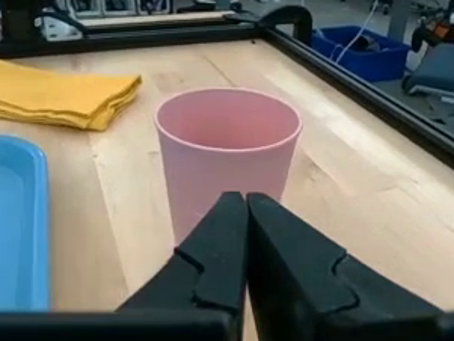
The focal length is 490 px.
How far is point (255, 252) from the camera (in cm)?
8.5
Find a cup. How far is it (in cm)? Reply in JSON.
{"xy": [227, 156], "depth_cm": 24.2}
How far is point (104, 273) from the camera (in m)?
0.313
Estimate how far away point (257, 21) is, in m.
0.780
